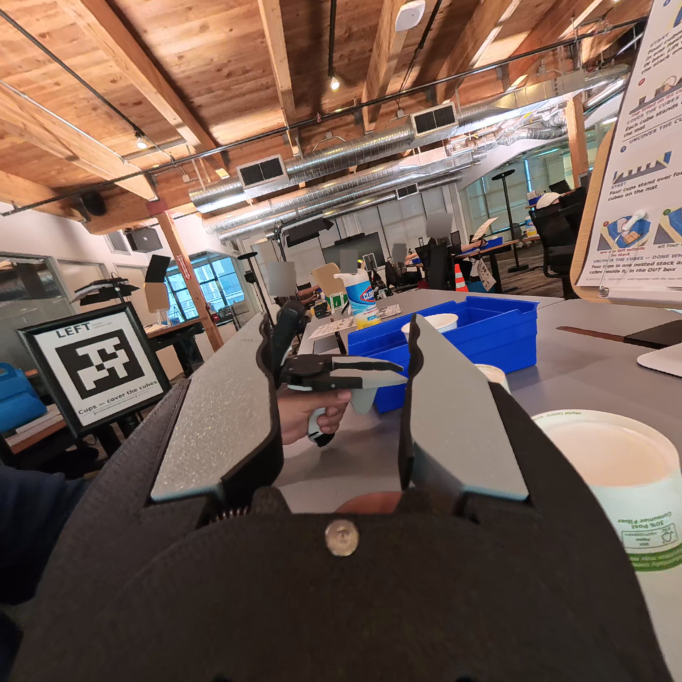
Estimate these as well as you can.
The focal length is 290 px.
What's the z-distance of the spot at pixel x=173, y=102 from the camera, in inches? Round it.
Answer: The depth of the spot at pixel x=173, y=102 is 119 in.
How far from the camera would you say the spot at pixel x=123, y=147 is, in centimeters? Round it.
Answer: Relative to the camera, the spot at pixel x=123, y=147 sits at a depth of 377 cm.
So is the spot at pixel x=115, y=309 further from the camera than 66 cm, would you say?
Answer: Yes.
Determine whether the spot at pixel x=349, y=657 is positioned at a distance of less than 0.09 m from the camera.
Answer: Yes.
